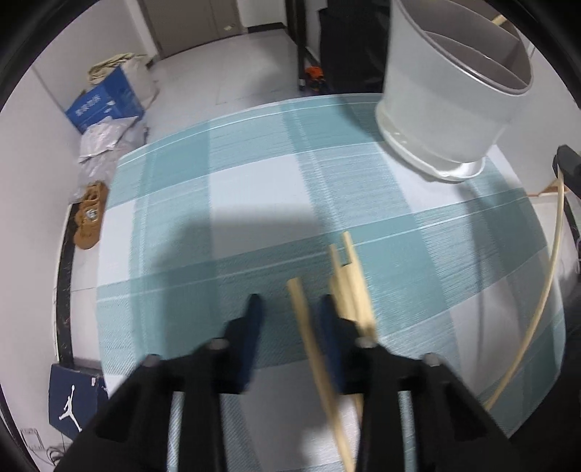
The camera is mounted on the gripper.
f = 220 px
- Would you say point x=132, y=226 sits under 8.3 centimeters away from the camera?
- Nope
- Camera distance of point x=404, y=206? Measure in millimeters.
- 148 millimeters
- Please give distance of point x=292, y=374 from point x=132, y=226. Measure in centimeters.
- 16.7 centimeters
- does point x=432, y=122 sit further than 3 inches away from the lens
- Yep
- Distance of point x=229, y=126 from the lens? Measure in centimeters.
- 18.7 centimeters
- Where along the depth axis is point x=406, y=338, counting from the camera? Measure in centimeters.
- 11.6 centimeters
